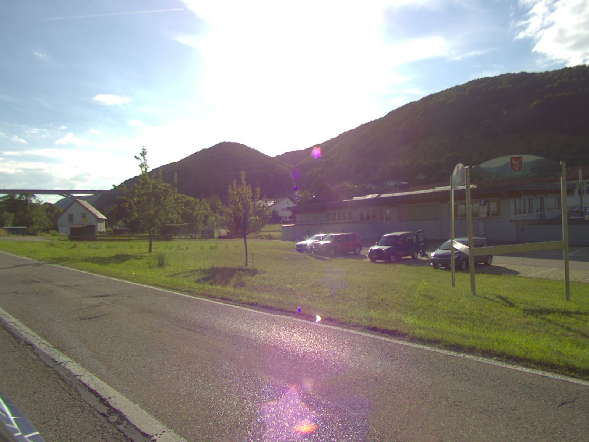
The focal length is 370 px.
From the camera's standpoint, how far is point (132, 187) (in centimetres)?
2543

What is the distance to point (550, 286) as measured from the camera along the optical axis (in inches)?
498

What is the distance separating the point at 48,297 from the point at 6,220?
7353 centimetres

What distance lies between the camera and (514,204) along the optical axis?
104 ft

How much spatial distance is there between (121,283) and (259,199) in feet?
32.3

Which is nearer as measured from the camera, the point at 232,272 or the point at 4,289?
the point at 4,289

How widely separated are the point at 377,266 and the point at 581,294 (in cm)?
1091

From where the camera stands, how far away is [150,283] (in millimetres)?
9399

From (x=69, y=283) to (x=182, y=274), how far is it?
4171mm

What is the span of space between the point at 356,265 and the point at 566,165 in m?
14.0

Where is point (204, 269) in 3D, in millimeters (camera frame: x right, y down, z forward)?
(-3636, 1895, 14828)

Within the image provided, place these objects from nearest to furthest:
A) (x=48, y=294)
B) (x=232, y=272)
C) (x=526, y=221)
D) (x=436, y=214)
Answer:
1. (x=48, y=294)
2. (x=232, y=272)
3. (x=526, y=221)
4. (x=436, y=214)

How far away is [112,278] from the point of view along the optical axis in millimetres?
10729

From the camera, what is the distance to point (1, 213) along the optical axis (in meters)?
65.4

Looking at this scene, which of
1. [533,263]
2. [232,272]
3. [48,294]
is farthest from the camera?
[533,263]

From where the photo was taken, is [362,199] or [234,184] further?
[362,199]

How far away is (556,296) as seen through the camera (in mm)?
10171

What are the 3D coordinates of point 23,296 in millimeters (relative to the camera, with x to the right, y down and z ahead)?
(-5734, 1555, 7761)

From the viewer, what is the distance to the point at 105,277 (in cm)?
1057

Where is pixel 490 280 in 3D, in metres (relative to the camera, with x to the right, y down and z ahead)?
(7.95, 2.36, 14.90)

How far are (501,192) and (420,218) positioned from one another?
8.28 metres

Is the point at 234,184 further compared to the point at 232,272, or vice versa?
the point at 234,184

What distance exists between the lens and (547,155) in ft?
30.2
